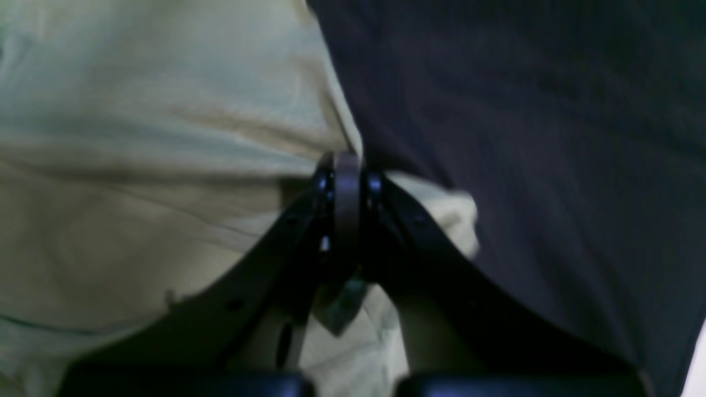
<question>From this vantage point, how far off is the shirt at <138, 138>?
(A) 14.7 centimeters
(B) 28.6 centimeters</question>
<answer>(A)</answer>
<question>From this vantage point, how far off is the spot at pixel <229, 42>?
(A) 22.2 centimeters
(B) 14.6 centimeters</question>
<answer>(B)</answer>
<question>From this vantage point, how far off is the spot at pixel <599, 266>?
(A) 19.6 centimeters
(B) 53.2 centimeters
(C) 32.3 centimeters</question>
<answer>(A)</answer>
<question>From this vantage point, how far off is the spot at pixel <62, 38>?
(A) 22.9 centimeters
(B) 14.0 centimeters</question>
<answer>(B)</answer>
<question>From this vantage point, how far off is the spot at pixel <359, 128>?
(A) 7.8 centimeters
(B) 16.3 centimeters</question>
<answer>(B)</answer>
<question>From this vantage point, how far off is the spot at pixel <188, 69>?
(A) 14.6 centimeters
(B) 9.7 centimeters</question>
<answer>(A)</answer>
<question>distance from camera to the spot at pixel <40, 124>?
(A) 25.9 centimeters
(B) 14.3 centimeters</question>
<answer>(B)</answer>
<question>Camera-to-spot at pixel <172, 33> range?
(A) 30.1 centimeters
(B) 3.3 centimeters
(C) 14.3 centimeters
(D) 6.8 centimeters</question>
<answer>(C)</answer>
